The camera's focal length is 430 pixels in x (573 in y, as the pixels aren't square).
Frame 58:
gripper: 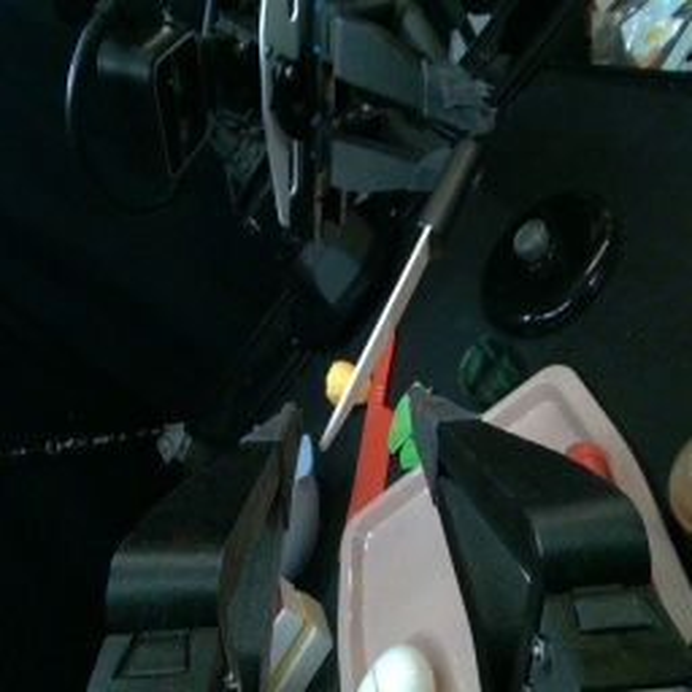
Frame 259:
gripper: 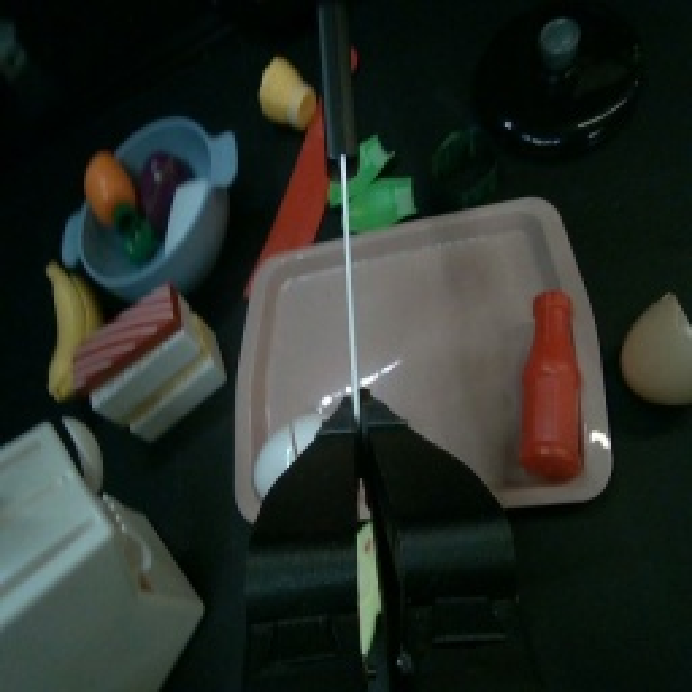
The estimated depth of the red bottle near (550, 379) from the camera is 0.23 m.
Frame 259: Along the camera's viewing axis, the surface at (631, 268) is 0.27 m out.
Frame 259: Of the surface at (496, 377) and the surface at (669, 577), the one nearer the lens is the surface at (669, 577).
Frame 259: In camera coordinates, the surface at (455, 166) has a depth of 0.33 m.
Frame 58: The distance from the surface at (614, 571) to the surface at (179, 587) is 0.07 m.
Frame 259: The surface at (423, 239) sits 0.32 m from the camera.
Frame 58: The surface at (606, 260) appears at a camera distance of 0.33 m.
